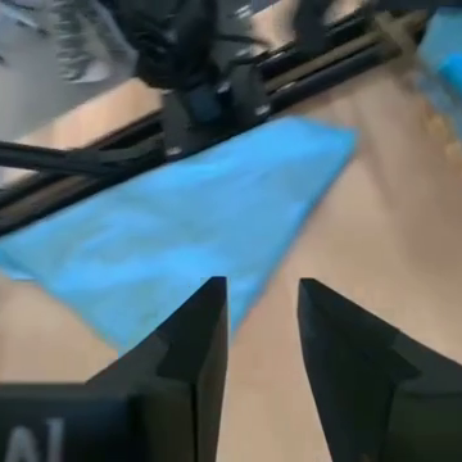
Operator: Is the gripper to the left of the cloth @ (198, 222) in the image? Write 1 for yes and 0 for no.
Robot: 0
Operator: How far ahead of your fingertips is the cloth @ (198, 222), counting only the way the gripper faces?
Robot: 11.7 in
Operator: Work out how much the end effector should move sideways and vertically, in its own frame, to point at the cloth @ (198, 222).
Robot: left by 1.5 in and down by 3.4 in
